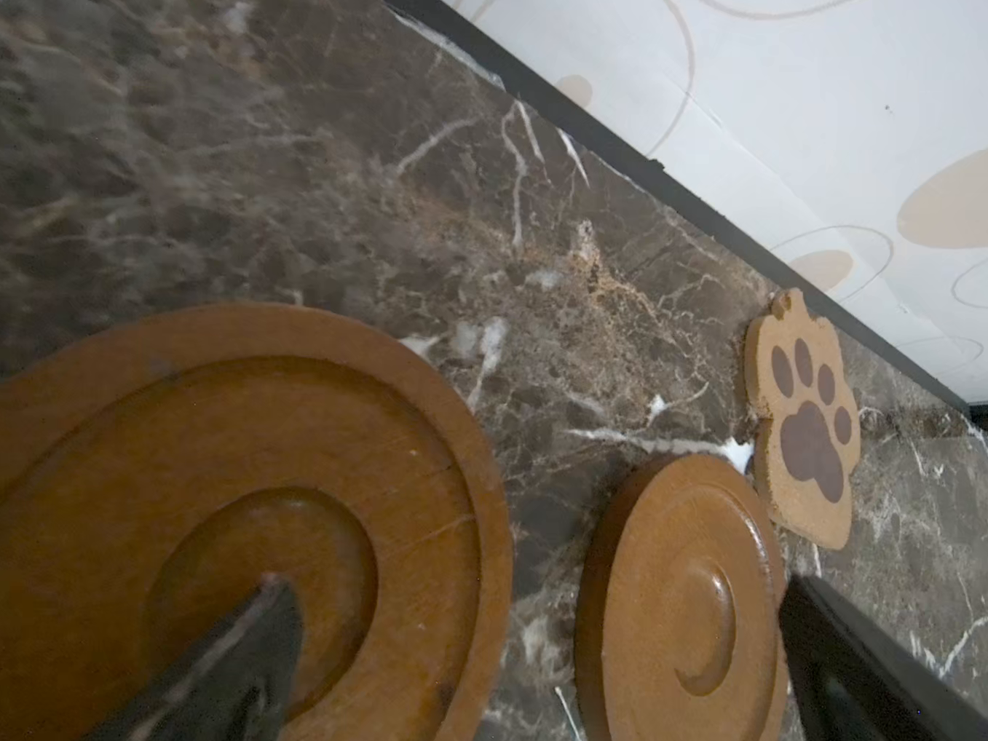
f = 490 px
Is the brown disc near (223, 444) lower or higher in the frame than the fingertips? higher
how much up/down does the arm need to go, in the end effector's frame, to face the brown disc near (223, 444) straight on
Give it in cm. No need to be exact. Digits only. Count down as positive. -3
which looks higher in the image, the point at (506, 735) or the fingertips the fingertips
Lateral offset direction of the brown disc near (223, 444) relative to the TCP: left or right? left
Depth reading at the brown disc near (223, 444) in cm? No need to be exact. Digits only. 10
